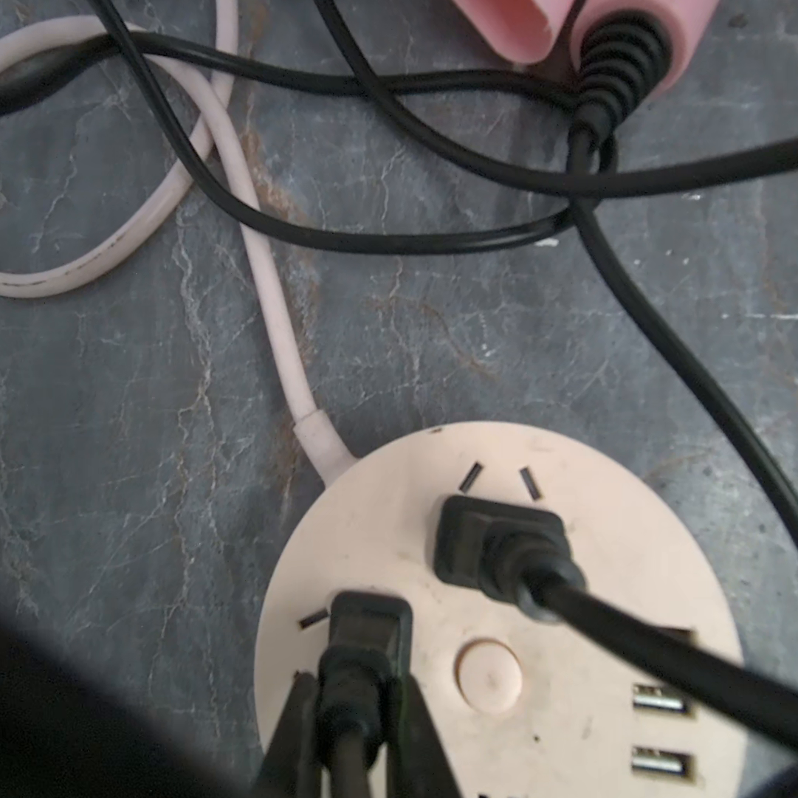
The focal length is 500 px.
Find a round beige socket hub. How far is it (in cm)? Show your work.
Position in the image: (585, 754)
Edge pixels: (292, 535), (745, 738)
Size in pixels = sqrt((745 - 292)^2 + (738 - 535)^2) = 496 px
Real size: about 10.6 cm
Distance = focal length * real size / size in pixels = 500 * 10.6 / 496 = 10.7 cm
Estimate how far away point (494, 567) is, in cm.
9.0
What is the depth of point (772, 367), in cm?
14.2
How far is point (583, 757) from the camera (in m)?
0.108
